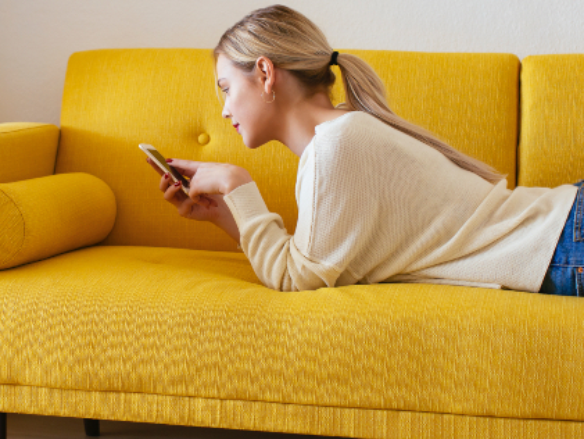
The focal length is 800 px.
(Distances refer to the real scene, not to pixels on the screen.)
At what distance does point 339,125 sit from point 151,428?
3.09 ft

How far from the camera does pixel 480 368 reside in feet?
3.82

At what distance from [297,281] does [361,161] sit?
221 millimetres

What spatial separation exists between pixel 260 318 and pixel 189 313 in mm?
106

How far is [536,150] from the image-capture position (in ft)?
5.71

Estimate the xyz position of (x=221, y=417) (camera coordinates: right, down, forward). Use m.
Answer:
(-0.11, 0.29, 1.21)

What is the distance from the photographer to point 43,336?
121cm

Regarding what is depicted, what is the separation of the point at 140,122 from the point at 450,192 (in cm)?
79

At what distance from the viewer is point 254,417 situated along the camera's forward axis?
1.21m

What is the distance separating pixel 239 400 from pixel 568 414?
46cm

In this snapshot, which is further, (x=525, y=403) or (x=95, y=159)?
(x=95, y=159)

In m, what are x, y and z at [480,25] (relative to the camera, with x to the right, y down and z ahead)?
(0.46, -0.48, 2.01)

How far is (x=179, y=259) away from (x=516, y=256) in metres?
0.63

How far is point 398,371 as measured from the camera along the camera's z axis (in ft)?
3.86

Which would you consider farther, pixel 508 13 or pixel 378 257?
pixel 508 13

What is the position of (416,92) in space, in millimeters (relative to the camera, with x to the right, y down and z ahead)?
(272, -279, 1776)

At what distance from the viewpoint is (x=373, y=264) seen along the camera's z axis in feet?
4.36

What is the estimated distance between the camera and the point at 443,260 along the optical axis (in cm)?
134

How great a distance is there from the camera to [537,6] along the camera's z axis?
6.54ft

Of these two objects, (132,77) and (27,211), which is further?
(132,77)

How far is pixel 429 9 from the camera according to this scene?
2018 mm
